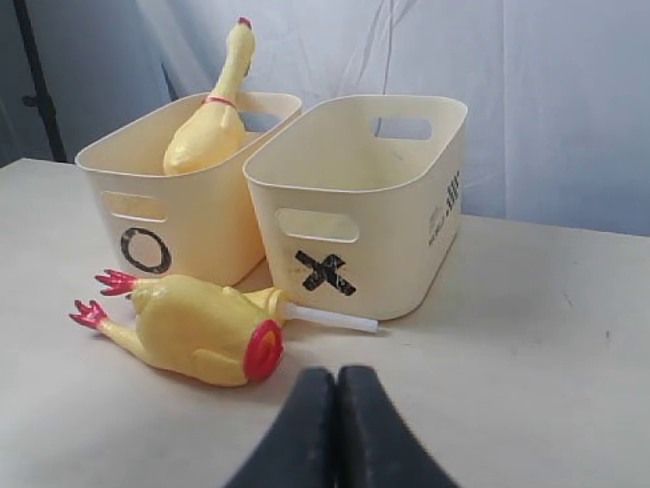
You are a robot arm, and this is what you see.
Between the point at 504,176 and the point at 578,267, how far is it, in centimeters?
About 24.7 cm.
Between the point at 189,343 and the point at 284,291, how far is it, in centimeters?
About 11.9 cm.
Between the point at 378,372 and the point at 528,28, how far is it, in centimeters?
About 45.8 cm.
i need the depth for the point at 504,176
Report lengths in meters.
Maybe 0.876 m.
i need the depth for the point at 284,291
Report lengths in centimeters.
Close to 63.4 cm.
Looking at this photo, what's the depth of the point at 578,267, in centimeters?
About 65.7 cm.
